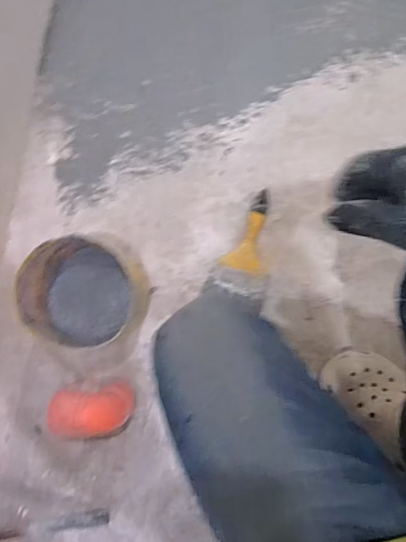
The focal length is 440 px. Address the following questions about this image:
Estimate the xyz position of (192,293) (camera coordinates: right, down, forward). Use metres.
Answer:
(-0.017, 0.038, 0.770)

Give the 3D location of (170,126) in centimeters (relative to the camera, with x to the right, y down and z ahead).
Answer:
(-6.0, -26.7, 80.6)

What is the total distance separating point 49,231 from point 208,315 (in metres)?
0.435

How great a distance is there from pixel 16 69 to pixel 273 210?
507mm

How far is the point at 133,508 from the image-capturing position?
0.730 m

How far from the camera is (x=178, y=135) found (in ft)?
2.640

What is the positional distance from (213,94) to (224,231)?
0.263 meters

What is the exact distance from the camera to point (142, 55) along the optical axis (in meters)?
0.806

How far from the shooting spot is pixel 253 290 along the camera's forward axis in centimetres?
73.5

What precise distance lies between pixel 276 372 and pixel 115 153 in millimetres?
522

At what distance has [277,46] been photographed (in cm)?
80.9

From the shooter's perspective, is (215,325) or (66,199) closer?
(215,325)

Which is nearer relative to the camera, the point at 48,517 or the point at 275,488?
the point at 275,488

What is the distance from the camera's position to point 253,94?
2.664 feet

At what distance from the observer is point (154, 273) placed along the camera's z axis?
2.551 ft

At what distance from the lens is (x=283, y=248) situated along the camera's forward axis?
0.751 metres

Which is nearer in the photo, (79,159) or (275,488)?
(275,488)

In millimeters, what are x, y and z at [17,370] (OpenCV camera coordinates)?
(-322, 173, 774)

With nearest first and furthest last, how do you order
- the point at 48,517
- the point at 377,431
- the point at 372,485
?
the point at 372,485 → the point at 377,431 → the point at 48,517

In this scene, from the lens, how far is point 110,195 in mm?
797

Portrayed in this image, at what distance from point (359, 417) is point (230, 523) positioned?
30.8 centimetres

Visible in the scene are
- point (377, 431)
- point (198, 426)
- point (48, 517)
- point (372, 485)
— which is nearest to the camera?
point (372, 485)

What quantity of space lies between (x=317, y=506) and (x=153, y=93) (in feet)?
2.310
